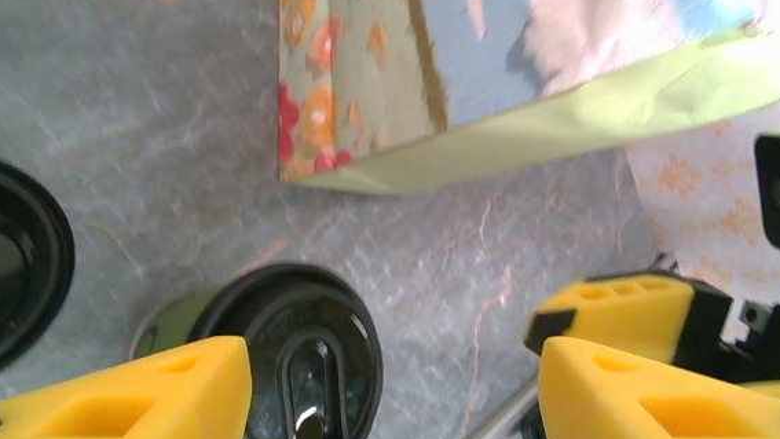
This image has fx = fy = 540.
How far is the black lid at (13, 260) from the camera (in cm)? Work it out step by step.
Physical span ≈ 7.2 cm
Edges: (13, 168), (13, 359)
Span in the image = 359 - 168 = 191 px
Distance = focal length × physical span / span in the image = 540 × 7.2 / 191 = 20.4 cm
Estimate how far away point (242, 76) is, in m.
0.349
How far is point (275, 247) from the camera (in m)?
0.341
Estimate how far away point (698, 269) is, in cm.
74.0
